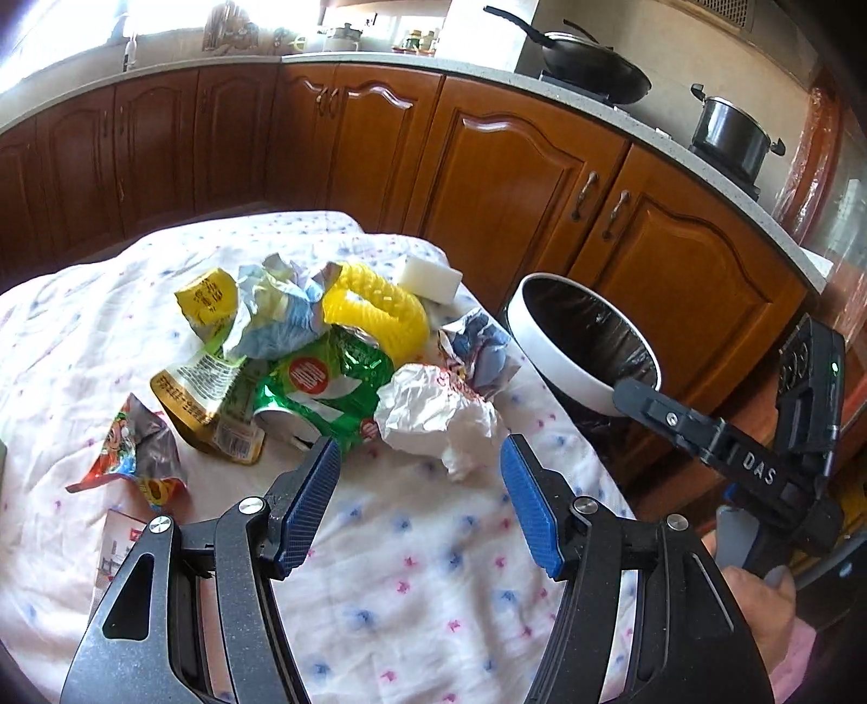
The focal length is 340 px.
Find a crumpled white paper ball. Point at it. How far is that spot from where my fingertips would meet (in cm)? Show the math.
Where the fingertips would meet: at (416, 442), depth ≈ 13.1 cm
Crumpled white paper ball: at (433, 415), depth ≈ 15.5 cm
Forward = object depth − fingertip depth = 15.5 − 13.1 = 2.4 cm
Right of the fingertips ≈ 0.8 cm
Down from the fingertips ≈ -0.7 cm
Distance = √(forward² + right² + down²) = √(2.4² + 0.8² + (-0.7)²) = 2.6 cm
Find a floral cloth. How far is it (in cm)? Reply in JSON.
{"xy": [411, 585], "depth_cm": 14.5}
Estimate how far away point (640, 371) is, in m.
0.341
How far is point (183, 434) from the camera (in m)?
0.157
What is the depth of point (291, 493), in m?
0.081
